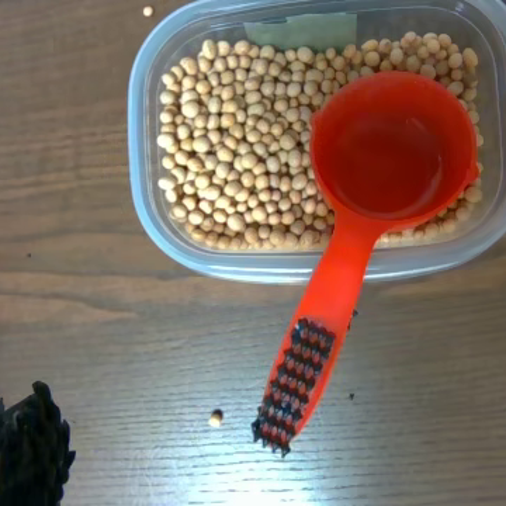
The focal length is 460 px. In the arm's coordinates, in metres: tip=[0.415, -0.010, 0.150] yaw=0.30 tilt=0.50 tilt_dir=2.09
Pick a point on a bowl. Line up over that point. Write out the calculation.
Bowl: at (479, 23)
Going straight down, the gripper lands at: (297, 356)
Error right in the picture ≈ 0.071 m
Error up in the picture ≈ 0.131 m
Picture right, in the arm's axes = (cos(yaw), sin(yaw)) = (cos(0.30), sin(0.30)) = (0.955, 0.296)
Picture up, in the arm's axes = (-sin(yaw), cos(yaw)) = (-0.296, 0.955)
Move = error right × picture right + error up × picture up = 0.071 × (0.955, 0.296) + 0.131 × (-0.296, 0.955) = (0.029, 0.146) m
Target = tip + move = (0.415, -0.010) + (0.029, 0.146) = (0.444, 0.136) m
Length of the move = √(0.029² + 0.146²) = 0.149 m
Already lined up (within 0.02 m)? 0.149 ≥ 0.02, so no
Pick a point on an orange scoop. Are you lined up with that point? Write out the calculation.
Orange scoop: at (392, 148)
Going straight down, the gripper lands at: (297, 356)
Error right in the picture ≈ 0.037 m
Error up in the picture ≈ 0.084 m
Picture right, in the arm's axes = (cos(yaw), sin(yaw)) = (cos(0.30), sin(0.30)) = (0.955, 0.296)
Picture up, in the arm's axes = (-sin(yaw), cos(yaw)) = (-0.296, 0.955)
Move = error right × picture right + error up × picture up = 0.037 × (0.955, 0.296) + 0.084 × (-0.296, 0.955) = (0.010, 0.091) m
Target = tip + move = (0.415, -0.010) + (0.010, 0.091) = (0.425, 0.081) m
Length of the move = √(0.010² + 0.091²) = 0.092 m
Lined up (within 0.02 m)? 0.092 ≥ 0.02, so no
